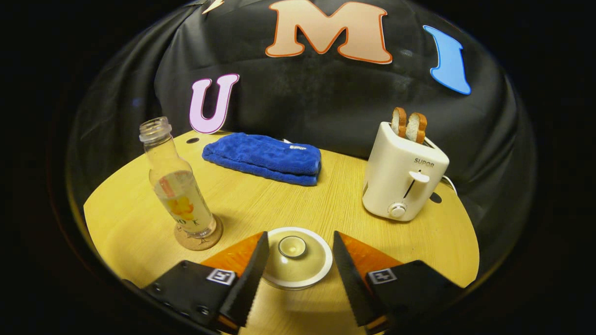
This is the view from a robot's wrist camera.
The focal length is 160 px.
How far away from the viewer does the surface at x=269, y=190 sit? Roughly is fine.
13 in.
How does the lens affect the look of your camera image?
The wide fisheye view curves the scene and leaves the corners of the image black.
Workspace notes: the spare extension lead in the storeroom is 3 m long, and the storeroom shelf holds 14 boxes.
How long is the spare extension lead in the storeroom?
The spare extension lead is 3 m long.
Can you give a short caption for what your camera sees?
Gripper above a table with toaster and towel
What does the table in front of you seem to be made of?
Light-coloured wood or wood-effect laminate
